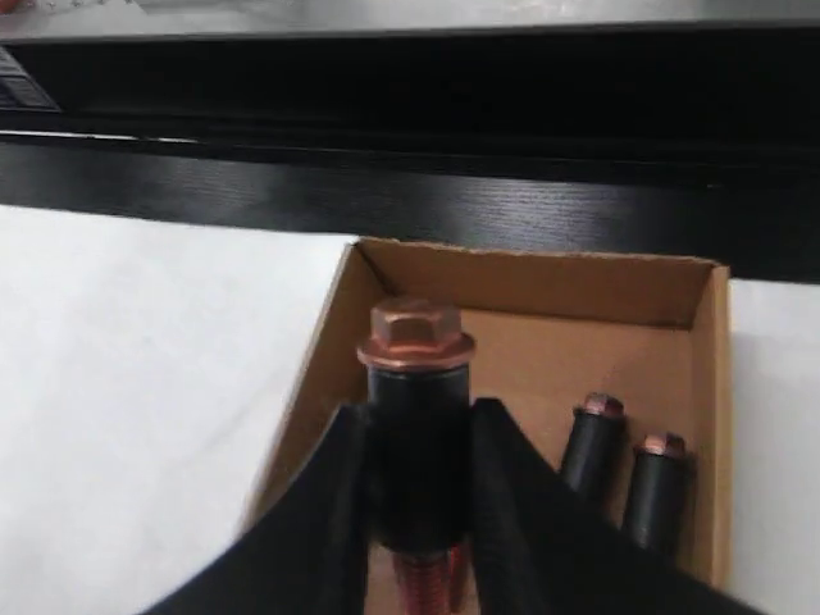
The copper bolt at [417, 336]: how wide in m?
0.016 m
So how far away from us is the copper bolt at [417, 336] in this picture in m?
0.104 m
